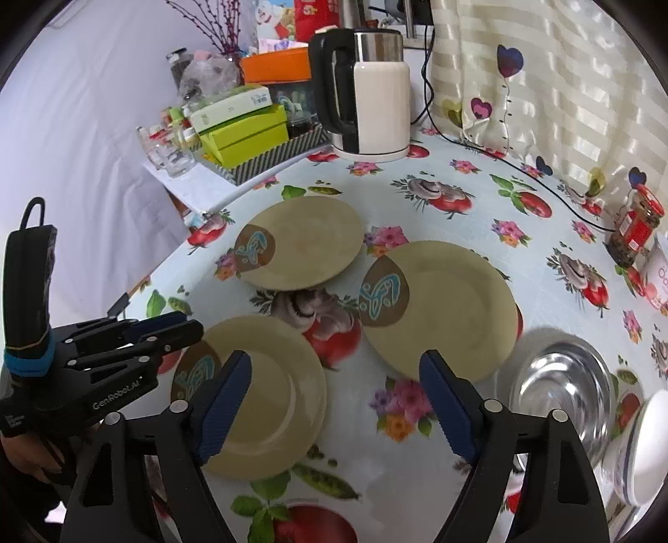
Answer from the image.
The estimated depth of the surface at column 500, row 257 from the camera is 25 centimeters.
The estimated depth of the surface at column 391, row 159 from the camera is 39 centimeters.
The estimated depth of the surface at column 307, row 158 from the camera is 43 centimeters.
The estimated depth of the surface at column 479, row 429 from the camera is 6 centimeters.
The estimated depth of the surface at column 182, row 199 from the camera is 44 centimeters.
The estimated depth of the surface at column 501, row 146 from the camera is 39 centimeters.
